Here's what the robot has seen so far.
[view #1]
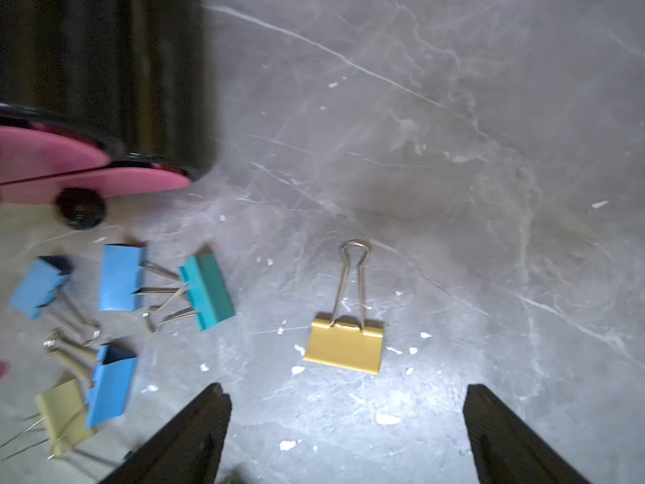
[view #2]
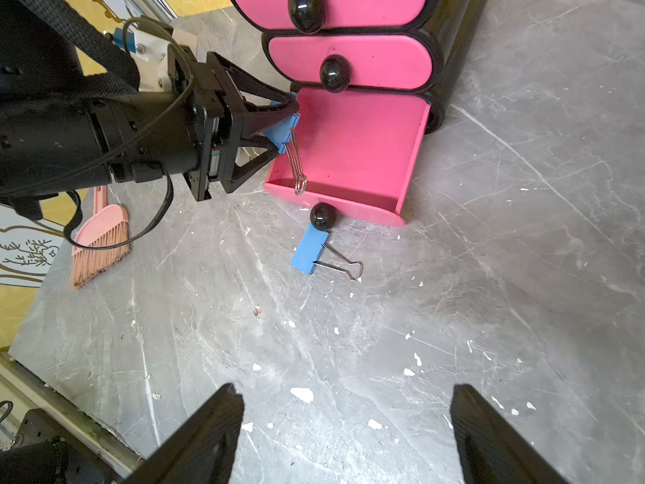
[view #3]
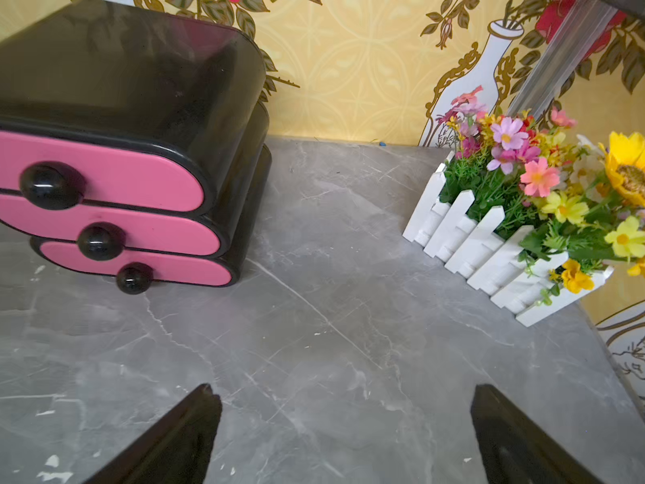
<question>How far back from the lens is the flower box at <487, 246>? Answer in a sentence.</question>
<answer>In camera coordinates, the flower box at <487, 246> has a depth of 320 millimetres.</answer>
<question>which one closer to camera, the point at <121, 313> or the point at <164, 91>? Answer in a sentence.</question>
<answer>The nearer to the camera, of the point at <121, 313> and the point at <164, 91>, is the point at <164, 91>.</answer>
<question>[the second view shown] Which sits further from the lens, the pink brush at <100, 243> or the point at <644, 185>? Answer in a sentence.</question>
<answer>Of the point at <644, 185> and the pink brush at <100, 243>, the camera is farther from the pink brush at <100, 243>.</answer>
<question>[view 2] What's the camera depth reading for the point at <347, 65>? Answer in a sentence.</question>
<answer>The point at <347, 65> has a depth from the camera of 260 millimetres.</answer>
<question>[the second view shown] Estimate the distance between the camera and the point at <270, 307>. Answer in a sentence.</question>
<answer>The point at <270, 307> has a depth from the camera of 328 millimetres.</answer>
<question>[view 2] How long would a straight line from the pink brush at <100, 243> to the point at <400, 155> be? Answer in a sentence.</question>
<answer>The 3D distance between the pink brush at <100, 243> and the point at <400, 155> comes to 502 millimetres.</answer>
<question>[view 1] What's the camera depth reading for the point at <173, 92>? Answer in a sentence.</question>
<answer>The distance between the lens and the point at <173, 92> is 183 millimetres.</answer>
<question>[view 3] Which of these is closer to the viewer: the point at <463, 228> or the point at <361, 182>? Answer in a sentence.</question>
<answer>Of the point at <463, 228> and the point at <361, 182>, the shallower in depth is the point at <463, 228>.</answer>
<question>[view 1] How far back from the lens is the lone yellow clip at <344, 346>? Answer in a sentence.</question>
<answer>The z-distance from the camera to the lone yellow clip at <344, 346> is 185 millimetres.</answer>
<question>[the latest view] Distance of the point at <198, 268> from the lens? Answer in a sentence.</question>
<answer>The distance from the camera to the point at <198, 268> is 294 millimetres.</answer>
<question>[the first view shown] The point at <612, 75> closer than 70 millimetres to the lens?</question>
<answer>Nope.</answer>
